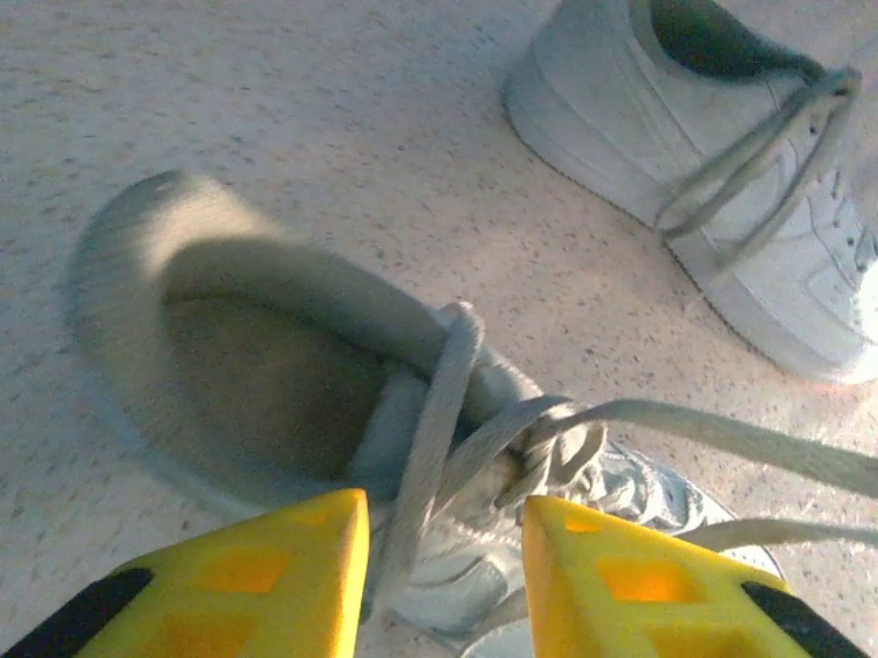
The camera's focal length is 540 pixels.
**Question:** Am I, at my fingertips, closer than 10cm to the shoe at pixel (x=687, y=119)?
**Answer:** No

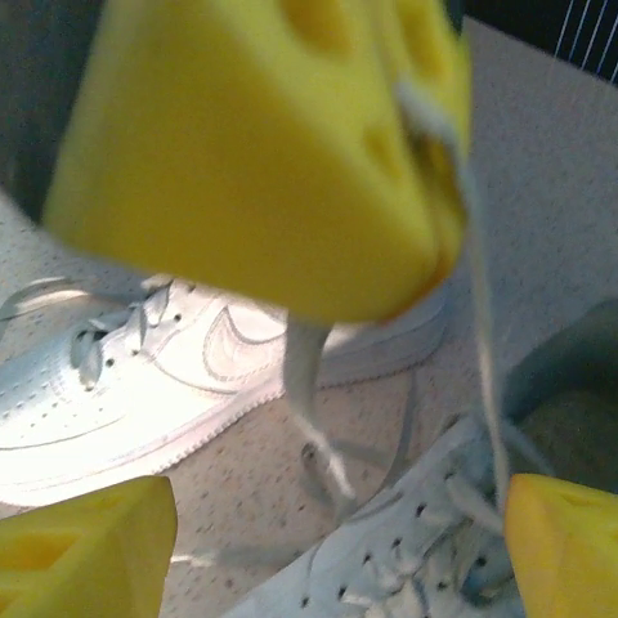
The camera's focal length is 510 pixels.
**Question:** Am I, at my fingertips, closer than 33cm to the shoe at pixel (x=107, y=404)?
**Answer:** Yes

